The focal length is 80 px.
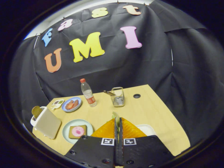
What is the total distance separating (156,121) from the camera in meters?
0.28

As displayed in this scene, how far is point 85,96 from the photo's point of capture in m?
0.49

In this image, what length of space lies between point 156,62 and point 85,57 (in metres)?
0.76

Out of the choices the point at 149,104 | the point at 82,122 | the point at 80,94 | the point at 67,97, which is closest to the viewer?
the point at 82,122

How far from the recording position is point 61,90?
83.7 centimetres

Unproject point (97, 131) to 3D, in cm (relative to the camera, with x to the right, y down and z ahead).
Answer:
(-2.2, 7.5, 8.1)

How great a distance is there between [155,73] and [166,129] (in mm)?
696

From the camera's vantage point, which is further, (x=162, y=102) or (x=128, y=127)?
(x=162, y=102)

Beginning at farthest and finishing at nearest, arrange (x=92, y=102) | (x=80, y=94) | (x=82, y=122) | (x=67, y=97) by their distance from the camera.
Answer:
(x=80, y=94) → (x=67, y=97) → (x=92, y=102) → (x=82, y=122)

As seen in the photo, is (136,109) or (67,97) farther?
(67,97)

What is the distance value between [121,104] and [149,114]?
0.622 feet

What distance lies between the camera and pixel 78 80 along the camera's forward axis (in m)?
0.81

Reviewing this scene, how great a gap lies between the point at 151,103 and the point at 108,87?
518mm

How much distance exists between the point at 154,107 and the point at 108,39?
78.0 cm

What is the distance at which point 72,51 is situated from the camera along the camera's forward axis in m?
0.68

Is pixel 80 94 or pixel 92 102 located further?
pixel 80 94

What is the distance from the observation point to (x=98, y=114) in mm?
431

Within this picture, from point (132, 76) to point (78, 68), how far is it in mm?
605

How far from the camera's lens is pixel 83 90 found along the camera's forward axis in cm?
47.0

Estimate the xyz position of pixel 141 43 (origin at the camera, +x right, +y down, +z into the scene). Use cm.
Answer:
(28.0, -47.2, 60.7)

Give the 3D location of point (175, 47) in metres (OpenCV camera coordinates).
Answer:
(0.603, -0.426, 0.433)

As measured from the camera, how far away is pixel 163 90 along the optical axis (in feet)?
2.52

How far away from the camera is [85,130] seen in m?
0.28
